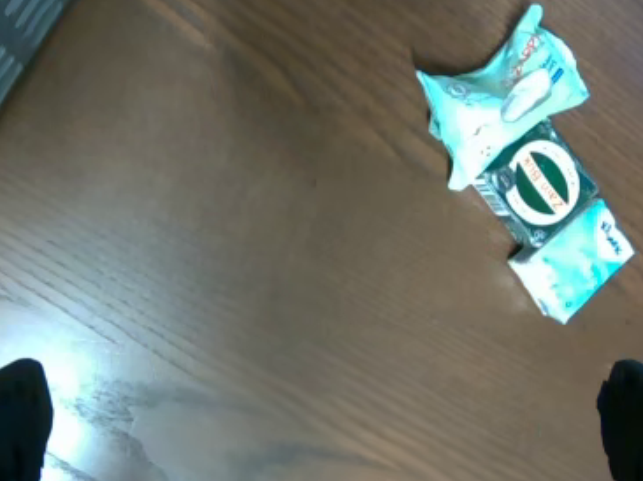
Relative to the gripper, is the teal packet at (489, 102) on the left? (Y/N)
N
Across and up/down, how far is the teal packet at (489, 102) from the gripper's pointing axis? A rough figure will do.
right: 10 cm, then down: 3 cm
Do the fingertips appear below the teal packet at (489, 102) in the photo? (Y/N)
Y
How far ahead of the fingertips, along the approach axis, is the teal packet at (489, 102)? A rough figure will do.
roughly 27 cm
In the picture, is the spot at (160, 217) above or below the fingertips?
above
